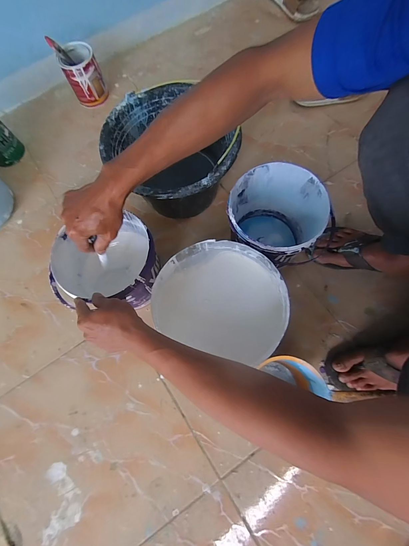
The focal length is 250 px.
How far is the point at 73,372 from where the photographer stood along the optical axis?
581mm

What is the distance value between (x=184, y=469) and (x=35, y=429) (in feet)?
1.09

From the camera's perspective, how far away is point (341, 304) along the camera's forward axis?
1.964ft

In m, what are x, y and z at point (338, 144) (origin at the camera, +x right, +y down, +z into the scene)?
(0.384, -0.368, 0.725)

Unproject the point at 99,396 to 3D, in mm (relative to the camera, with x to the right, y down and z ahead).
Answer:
(-235, 276, 565)

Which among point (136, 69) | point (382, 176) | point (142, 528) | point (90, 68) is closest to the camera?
point (382, 176)

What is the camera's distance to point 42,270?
652 millimetres

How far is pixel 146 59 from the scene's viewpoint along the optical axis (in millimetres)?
867

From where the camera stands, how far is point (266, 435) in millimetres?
221

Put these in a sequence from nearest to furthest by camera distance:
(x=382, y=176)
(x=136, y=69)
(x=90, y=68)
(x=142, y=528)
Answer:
(x=382, y=176) → (x=142, y=528) → (x=90, y=68) → (x=136, y=69)

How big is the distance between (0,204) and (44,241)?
5.41 inches

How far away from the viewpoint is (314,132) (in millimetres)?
745

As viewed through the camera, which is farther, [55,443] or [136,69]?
[136,69]

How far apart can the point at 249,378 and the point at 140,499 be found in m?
0.44

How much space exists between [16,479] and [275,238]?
30.45 inches

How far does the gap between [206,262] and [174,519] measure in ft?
1.65

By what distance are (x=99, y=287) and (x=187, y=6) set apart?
1049 mm

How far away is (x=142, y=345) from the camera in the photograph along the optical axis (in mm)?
320

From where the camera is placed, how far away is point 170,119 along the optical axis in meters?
0.33

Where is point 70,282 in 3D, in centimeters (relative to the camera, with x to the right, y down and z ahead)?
(-26.8, 1.8, 50.6)

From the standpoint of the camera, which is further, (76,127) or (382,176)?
(76,127)

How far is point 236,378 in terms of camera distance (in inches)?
10.85

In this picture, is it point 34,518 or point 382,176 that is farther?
point 34,518
